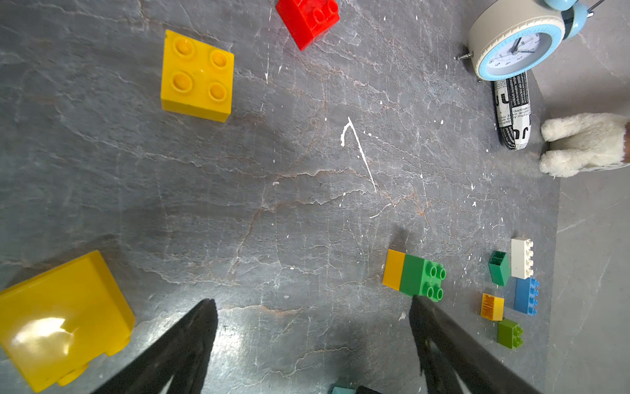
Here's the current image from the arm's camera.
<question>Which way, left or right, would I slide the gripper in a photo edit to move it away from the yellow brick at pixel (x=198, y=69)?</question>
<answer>right</answer>
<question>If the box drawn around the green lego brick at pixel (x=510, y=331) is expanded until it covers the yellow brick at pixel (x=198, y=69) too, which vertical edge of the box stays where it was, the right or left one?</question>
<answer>right</answer>
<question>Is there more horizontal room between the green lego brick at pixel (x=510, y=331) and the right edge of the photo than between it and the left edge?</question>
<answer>no</answer>
